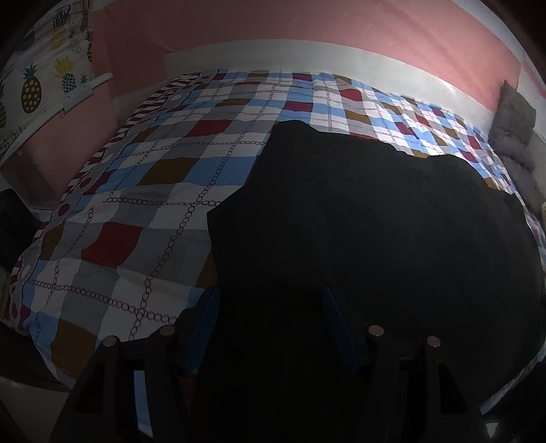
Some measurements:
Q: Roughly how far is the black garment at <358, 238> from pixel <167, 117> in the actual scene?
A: about 0.480 m
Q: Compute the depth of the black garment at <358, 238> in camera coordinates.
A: about 0.176 m
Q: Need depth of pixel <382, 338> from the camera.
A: about 0.066 m
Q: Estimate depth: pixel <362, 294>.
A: about 0.147 m
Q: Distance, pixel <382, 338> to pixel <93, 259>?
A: about 0.273 m
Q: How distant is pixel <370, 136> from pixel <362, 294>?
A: about 0.387 m
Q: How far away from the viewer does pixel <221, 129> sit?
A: about 0.359 m
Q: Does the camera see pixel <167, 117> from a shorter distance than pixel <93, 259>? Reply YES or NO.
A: NO
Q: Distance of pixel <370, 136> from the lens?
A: about 0.390 m
